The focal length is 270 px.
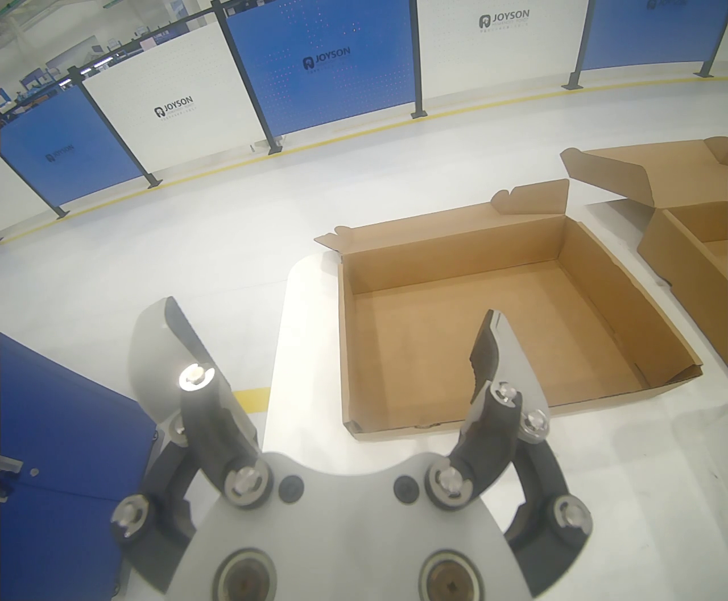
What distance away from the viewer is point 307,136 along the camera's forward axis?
294.9 cm

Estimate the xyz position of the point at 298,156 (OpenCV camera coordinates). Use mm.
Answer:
(-537, -1440, 2707)

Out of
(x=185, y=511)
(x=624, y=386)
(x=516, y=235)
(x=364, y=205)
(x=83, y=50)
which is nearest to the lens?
(x=185, y=511)

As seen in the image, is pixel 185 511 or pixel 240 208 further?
pixel 240 208

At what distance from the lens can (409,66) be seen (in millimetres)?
2375

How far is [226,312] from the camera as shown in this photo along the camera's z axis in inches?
59.44

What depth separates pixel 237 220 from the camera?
213.1 centimetres

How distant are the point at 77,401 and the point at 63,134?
3.396 m

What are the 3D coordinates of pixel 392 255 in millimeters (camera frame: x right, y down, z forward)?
(56, -63, 383)

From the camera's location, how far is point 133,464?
95.4 cm

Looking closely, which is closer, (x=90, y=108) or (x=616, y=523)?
(x=616, y=523)

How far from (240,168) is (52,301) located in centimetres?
200.1

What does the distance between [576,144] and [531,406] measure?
8.710ft

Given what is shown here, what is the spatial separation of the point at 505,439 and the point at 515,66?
3.549 metres

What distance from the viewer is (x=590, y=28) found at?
205.4 centimetres

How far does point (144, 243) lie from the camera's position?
87.63 inches

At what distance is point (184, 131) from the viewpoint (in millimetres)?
2711

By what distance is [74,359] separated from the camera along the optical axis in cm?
148.7

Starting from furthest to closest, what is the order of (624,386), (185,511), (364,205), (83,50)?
(83,50) → (364,205) → (624,386) → (185,511)

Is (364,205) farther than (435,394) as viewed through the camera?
Yes

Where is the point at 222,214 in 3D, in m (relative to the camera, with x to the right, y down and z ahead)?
(-1.086, -0.712, 2.244)

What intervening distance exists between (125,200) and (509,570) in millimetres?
4127

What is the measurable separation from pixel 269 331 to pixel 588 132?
2.721m
